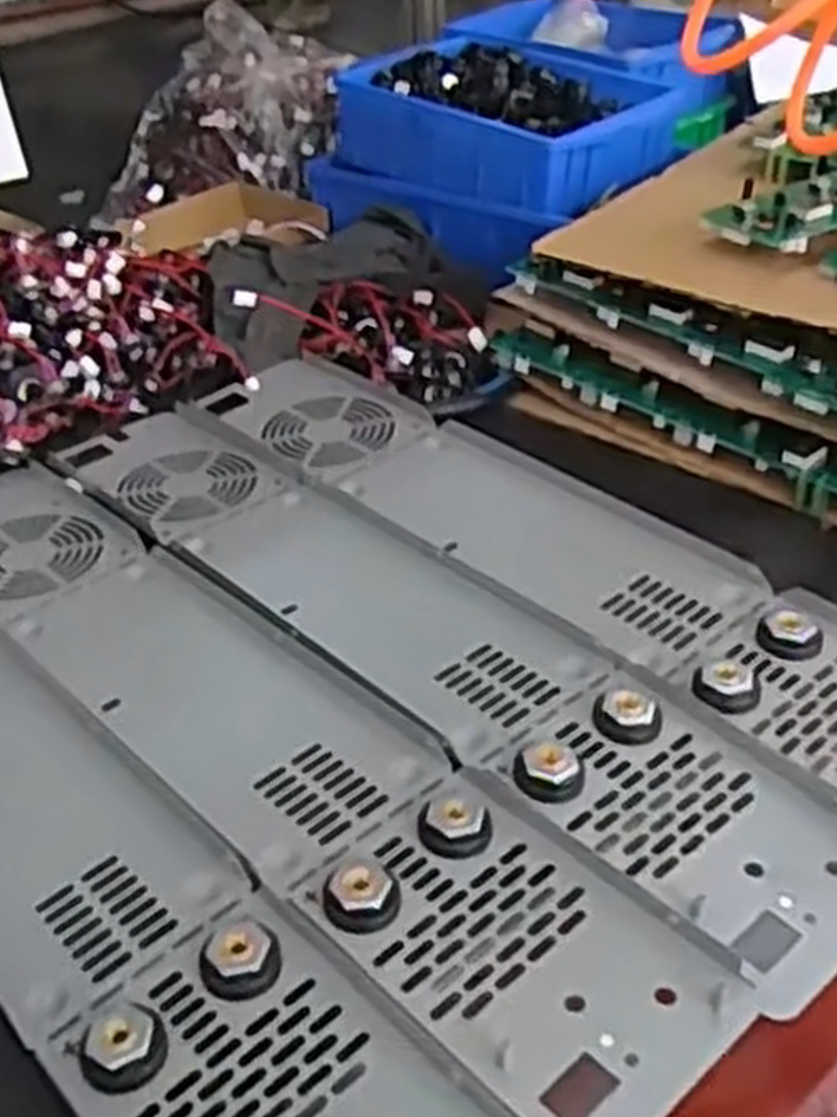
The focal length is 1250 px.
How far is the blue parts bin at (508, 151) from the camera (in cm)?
103.4
